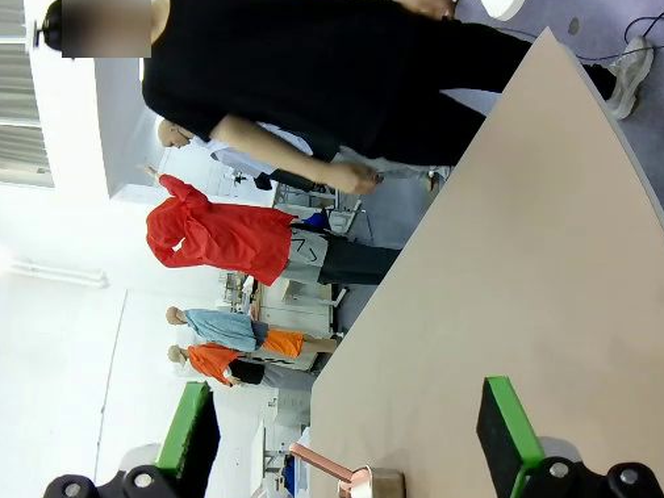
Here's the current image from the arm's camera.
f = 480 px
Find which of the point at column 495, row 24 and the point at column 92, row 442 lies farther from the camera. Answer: The point at column 92, row 442 is further.
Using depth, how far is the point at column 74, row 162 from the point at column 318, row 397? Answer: Close to 4.14 meters.
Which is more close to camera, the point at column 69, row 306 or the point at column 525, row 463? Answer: It looks like the point at column 525, row 463 is nearer.
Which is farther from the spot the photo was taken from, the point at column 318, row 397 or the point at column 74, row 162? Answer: Farther: the point at column 74, row 162
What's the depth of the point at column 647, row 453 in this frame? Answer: Roughly 0.26 meters.
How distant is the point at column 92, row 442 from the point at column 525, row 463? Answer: The distance is about 5.50 meters.
